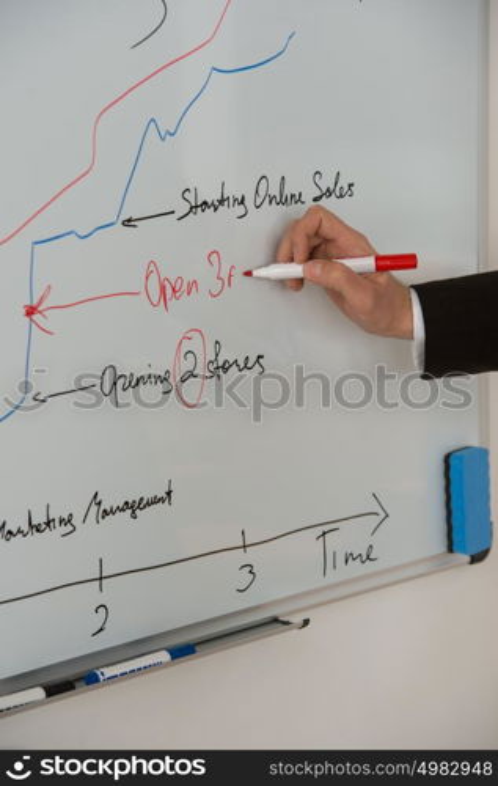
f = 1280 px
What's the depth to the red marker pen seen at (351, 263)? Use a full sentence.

Judging by eye, the red marker pen seen at (351, 263) is 41.6 inches from the camera.

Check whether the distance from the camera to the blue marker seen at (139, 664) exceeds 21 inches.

yes

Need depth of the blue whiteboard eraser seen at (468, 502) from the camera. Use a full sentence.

The distance from the camera to the blue whiteboard eraser seen at (468, 502) is 47.8 inches.

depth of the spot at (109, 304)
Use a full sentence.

The estimated depth of the spot at (109, 304) from the camera is 38.3 inches.

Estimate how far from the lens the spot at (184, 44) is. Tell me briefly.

The spot at (184, 44) sits 39.1 inches from the camera.

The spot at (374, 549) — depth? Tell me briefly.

The spot at (374, 549) is at a depth of 45.6 inches.

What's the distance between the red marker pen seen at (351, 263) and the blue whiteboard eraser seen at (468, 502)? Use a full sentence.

From the red marker pen seen at (351, 263) to the blue whiteboard eraser seen at (468, 502) it is 11.4 inches.

